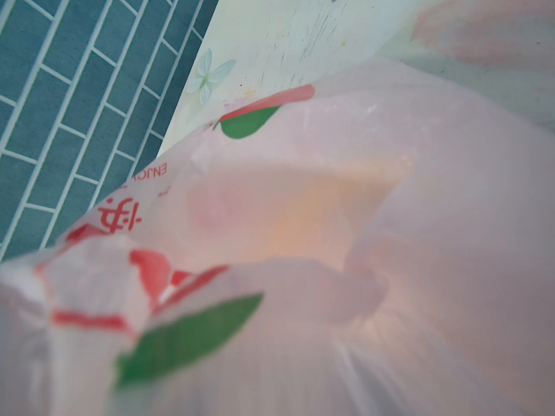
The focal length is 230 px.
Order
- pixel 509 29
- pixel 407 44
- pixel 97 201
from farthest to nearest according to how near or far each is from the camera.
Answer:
pixel 97 201
pixel 407 44
pixel 509 29

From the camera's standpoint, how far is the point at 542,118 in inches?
6.68

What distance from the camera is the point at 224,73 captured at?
40.1 cm

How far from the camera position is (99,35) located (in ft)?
1.275

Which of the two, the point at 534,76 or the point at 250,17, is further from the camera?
the point at 250,17

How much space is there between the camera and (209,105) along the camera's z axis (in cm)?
39.9

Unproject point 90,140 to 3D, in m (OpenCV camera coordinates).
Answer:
(-0.320, -0.106, 0.405)

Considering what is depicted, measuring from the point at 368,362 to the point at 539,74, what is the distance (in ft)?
0.771

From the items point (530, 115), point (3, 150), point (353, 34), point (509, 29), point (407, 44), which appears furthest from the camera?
point (3, 150)

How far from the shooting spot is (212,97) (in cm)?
40.0

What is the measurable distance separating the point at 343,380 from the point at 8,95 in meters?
0.503

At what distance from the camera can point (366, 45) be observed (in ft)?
0.871

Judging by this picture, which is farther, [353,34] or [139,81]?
[139,81]

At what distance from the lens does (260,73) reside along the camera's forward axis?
351 millimetres

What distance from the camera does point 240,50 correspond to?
15.52 inches

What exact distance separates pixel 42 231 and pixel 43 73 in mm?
224

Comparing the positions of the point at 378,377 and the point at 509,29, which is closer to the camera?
the point at 378,377

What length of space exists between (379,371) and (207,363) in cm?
11.3

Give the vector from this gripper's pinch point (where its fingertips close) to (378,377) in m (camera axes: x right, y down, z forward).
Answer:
(0.061, 0.042, 0.045)

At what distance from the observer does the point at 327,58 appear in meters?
0.290

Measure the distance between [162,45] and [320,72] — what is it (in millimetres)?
355

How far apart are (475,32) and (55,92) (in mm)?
531

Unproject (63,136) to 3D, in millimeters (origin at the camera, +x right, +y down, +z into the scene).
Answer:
(-340, -105, 378)

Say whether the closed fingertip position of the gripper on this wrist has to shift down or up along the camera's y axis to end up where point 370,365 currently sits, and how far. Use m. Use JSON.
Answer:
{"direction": "down", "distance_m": 0.037}

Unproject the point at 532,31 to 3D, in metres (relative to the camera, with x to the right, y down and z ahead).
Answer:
(0.201, -0.130, 0.188)

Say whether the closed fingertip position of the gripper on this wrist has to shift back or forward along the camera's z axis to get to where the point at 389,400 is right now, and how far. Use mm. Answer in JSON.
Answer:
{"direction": "back", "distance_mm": 32}

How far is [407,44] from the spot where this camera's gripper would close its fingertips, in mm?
287
